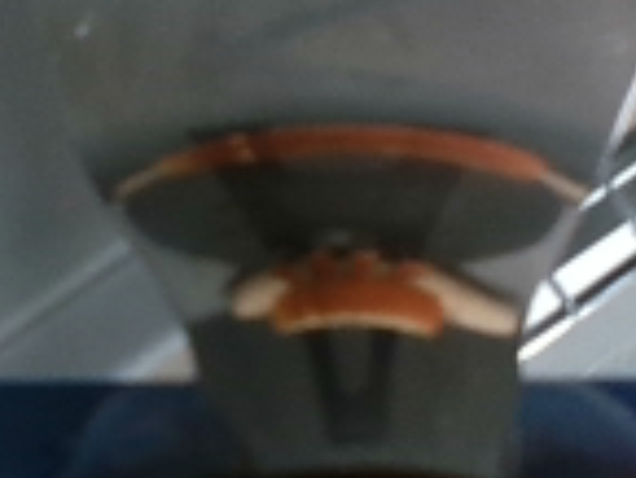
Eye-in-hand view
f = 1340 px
Estimate how far from the lens the surface at [2, 50] is. Give it in millimeters.
=> 115
Estimate how far from the lens the surface at [177, 357] is. Give it in millimeters.
=> 115
Estimate how far from the lens the surface at [177, 32] is. Give it in millimeters.
=> 99
Estimate how far from the lens the surface at [63, 274] is. Give it in millimeters.
=> 114
Estimate how far from the lens the surface at [76, 239] is. Give it in millimeters.
=> 114
Estimate how far from the lens the surface at [291, 116] is. Give it in millimeters.
=> 99
What depth does the camera see the surface at [559, 300] at? Give it in millimeters.
=> 246
